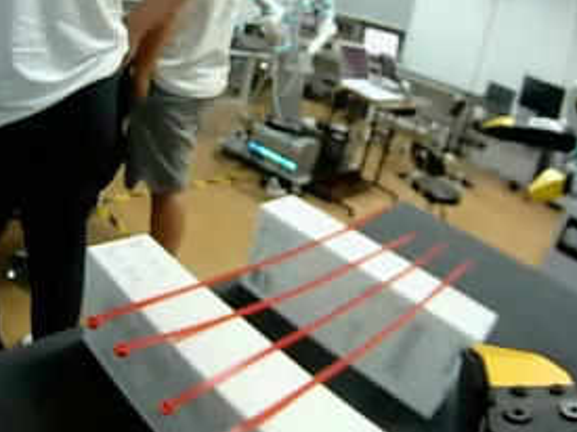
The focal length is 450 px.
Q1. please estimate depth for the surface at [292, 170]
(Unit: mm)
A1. Approximately 2825 mm.

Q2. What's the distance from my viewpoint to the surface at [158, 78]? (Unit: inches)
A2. Close to 44.6 in.

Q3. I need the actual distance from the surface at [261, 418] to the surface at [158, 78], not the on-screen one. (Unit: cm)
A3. 107.5 cm

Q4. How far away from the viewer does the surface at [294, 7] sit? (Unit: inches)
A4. It's about 119.0 in away.

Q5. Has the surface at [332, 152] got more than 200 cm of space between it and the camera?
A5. yes

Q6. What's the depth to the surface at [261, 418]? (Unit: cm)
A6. Depth: 24.0 cm.

